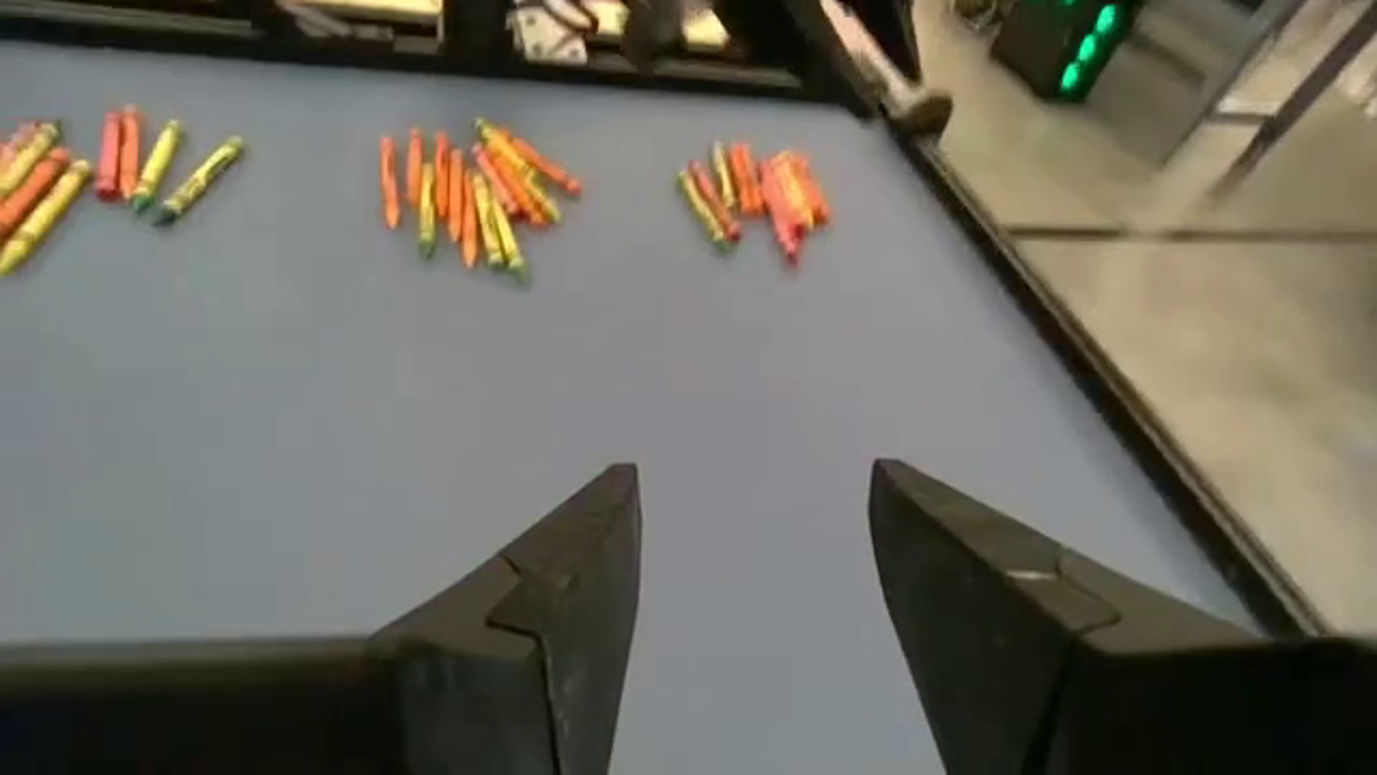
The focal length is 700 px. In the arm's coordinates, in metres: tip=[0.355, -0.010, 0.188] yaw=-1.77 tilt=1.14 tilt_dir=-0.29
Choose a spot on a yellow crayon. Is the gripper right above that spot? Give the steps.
Yellow crayon: pixel (46, 222)
Going straight down, the gripper lands: below the picture
Error right in the picture ≈ -0.321 m
Error up in the picture ≈ 0.254 m
Picture right, in the arm's axes = (cos(yaw), sin(yaw)) = (cos(-1.77), sin(-1.77)) = (-0.198, -0.980)
Picture up, in the arm's axes = (-sin(yaw), cos(yaw)) = (0.980, -0.198)
Move = error right * picture right + error up * picture up = -0.321 * (-0.198, -0.980) + 0.254 * (0.980, -0.198) = (0.312, 0.264) m
Target = tip + move = (0.355, -0.010) + (0.312, 0.264) = (0.667, 0.254) m
Distance to move = sqrt(0.312^2 + 0.264^2) = 0.409 m
Lined up (within 0.02 m)? 0.409 >= 0.02, so no
